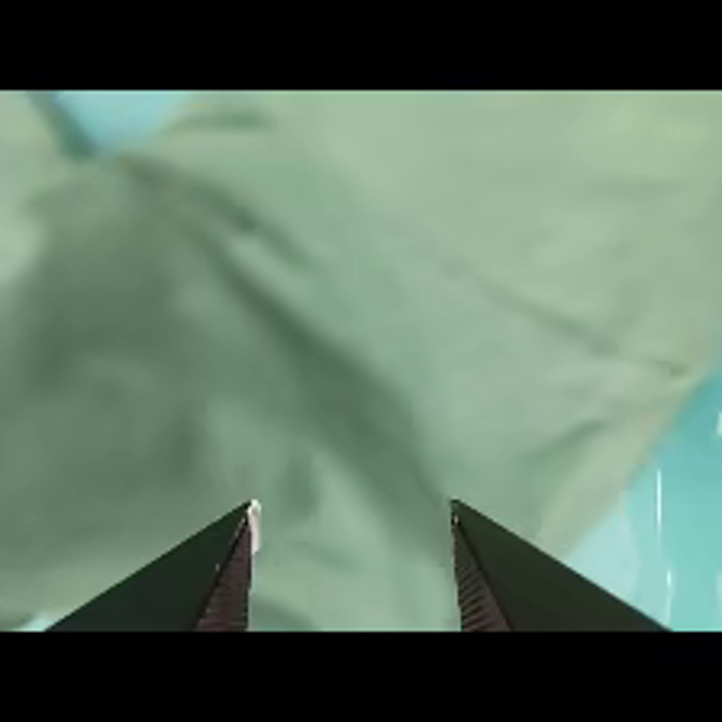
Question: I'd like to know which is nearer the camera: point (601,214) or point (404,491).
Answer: Point (601,214).

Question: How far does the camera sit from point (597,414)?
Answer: 30.5 cm.

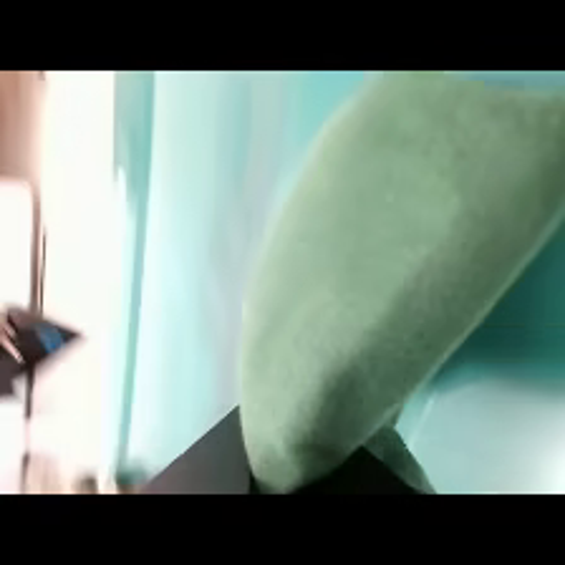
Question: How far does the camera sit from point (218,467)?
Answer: 13.8 cm.

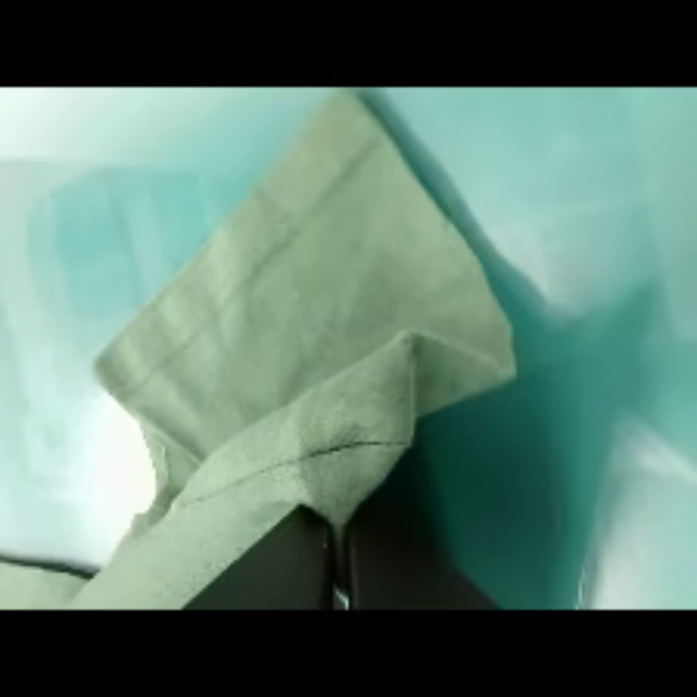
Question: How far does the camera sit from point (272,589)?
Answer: 13.3 cm.

